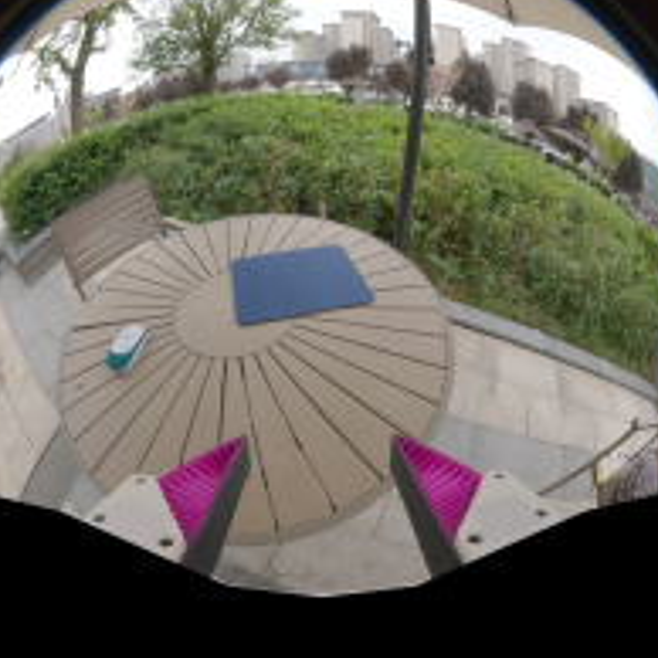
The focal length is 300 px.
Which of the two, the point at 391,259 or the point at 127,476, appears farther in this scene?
the point at 391,259

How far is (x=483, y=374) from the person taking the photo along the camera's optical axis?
4.460ft

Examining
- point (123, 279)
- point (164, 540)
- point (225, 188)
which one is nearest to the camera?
point (164, 540)

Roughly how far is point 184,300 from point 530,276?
1934 mm

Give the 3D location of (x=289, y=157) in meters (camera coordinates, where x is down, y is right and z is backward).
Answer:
(-1.177, -0.263, -1.787)

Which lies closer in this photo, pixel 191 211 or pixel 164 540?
pixel 164 540

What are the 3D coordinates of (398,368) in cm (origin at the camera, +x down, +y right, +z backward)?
(5.9, 10.7, -44.4)

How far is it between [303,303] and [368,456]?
292 millimetres

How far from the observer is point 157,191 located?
7.004 feet

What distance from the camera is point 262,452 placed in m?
0.342

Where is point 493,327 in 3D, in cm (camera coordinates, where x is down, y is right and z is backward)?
(-1.0, 97.5, -156.8)

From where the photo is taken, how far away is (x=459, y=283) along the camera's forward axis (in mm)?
1718

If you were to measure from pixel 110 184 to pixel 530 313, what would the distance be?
4230 mm

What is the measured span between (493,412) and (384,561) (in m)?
0.833

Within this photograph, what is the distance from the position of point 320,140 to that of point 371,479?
203.5 cm

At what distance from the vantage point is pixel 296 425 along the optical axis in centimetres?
37.2

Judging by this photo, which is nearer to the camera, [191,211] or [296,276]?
[296,276]

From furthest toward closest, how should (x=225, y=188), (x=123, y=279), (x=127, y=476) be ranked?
(x=225, y=188) > (x=123, y=279) > (x=127, y=476)

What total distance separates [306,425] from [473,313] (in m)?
1.569

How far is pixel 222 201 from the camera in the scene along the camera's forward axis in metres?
2.078

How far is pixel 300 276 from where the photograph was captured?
1.924 feet

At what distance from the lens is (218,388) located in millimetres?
402

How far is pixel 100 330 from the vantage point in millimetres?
459
